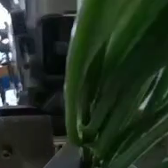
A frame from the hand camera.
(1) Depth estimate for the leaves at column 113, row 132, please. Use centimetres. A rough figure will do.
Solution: The leaves at column 113, row 132 sits about 8cm away.
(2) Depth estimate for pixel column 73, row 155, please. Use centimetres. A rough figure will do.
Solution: Pixel column 73, row 155 sits about 9cm away.
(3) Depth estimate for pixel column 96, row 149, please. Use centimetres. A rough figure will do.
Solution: Pixel column 96, row 149 sits about 9cm away.
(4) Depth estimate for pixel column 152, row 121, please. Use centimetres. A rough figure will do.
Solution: Pixel column 152, row 121 sits about 8cm away.
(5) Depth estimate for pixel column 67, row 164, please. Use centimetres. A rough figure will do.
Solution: Pixel column 67, row 164 sits about 8cm away.
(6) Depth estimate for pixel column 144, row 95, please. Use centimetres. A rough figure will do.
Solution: Pixel column 144, row 95 sits about 8cm away.
